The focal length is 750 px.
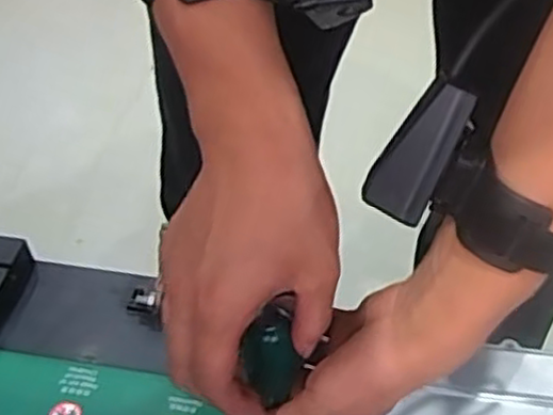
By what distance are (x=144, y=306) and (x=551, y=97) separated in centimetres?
42.4

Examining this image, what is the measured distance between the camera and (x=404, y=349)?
14.31 inches

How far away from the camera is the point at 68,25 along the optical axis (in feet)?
7.125

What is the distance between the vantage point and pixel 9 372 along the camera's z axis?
0.601 meters

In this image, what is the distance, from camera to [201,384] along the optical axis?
1.149ft

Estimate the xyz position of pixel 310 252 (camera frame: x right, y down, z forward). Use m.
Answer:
(0.017, 0.021, 0.343)

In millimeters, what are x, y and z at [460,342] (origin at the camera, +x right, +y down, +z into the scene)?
(90, 66, 350)

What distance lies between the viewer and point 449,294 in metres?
0.348

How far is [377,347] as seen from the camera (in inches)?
14.69

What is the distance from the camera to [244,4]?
1.090 feet

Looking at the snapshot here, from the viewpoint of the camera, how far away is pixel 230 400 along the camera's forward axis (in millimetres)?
352

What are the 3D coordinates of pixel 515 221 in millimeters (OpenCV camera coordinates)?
(105, 6, 319)

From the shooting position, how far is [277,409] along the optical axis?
15.34 inches
